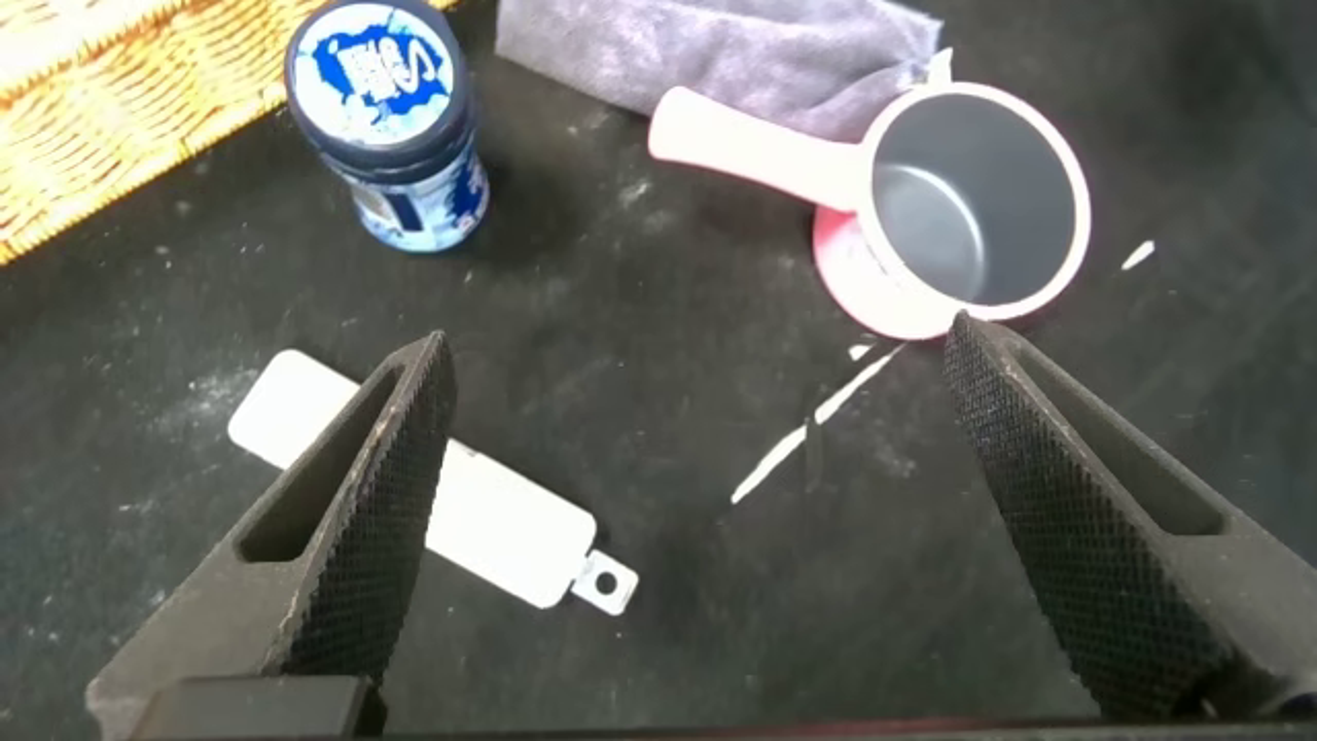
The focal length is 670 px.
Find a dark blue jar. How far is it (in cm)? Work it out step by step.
Position in the image: (381, 106)
Opposite edges: (309, 139), (474, 112)
Span in pixels = sqrt((474 - 309)^2 + (139 - 112)^2) = 167 px
Real span ≈ 4.4 cm
Depth = focal length * real span / span in pixels = 670 * 4.4 / 167 = 17.7 cm
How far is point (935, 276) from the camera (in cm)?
28.2
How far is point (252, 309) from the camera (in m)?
0.239
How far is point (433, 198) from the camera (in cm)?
21.1
